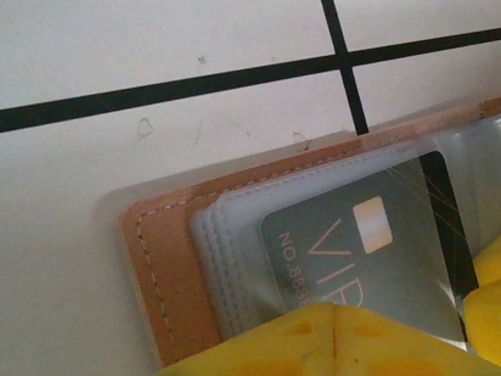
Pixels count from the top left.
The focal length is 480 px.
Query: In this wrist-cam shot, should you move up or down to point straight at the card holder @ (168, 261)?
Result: up
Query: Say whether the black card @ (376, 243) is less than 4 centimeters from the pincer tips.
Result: yes
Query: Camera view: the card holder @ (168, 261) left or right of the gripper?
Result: left
